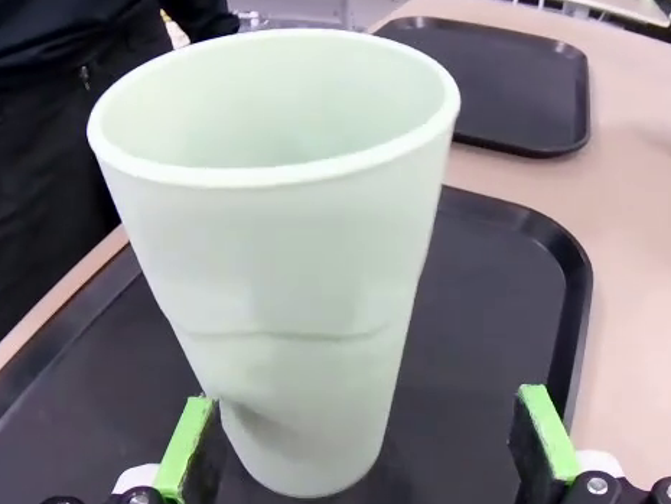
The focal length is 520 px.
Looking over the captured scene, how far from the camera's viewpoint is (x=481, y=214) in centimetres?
33.7

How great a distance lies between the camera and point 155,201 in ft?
0.301

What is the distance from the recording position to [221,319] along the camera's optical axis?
0.115 metres

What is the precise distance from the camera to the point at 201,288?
0.108 metres

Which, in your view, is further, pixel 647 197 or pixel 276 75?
pixel 647 197

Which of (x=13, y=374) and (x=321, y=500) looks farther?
(x=13, y=374)

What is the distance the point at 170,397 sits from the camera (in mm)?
238

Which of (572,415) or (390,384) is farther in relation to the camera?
(572,415)

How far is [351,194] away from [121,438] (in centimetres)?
18.9

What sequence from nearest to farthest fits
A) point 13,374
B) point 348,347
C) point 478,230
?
point 348,347
point 13,374
point 478,230

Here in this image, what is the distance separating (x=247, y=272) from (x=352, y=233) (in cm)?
2.2

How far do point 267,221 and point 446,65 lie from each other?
0.526 meters

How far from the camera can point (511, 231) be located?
1.076 ft

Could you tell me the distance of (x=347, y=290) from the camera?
11.2 cm

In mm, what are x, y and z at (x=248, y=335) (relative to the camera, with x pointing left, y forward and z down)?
(20, 118, 19)

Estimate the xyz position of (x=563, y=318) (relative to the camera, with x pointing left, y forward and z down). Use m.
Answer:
(-0.126, 0.268, 0.037)

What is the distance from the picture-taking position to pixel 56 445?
0.703 feet

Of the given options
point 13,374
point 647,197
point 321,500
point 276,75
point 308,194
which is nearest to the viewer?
point 308,194

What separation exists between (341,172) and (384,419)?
125 millimetres

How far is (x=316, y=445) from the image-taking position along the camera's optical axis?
0.163 m

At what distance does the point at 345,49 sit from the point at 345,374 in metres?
0.092

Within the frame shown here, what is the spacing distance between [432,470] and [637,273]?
197 mm

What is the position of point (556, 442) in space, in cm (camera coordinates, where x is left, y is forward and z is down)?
(-4.9, 10.5, 4.3)
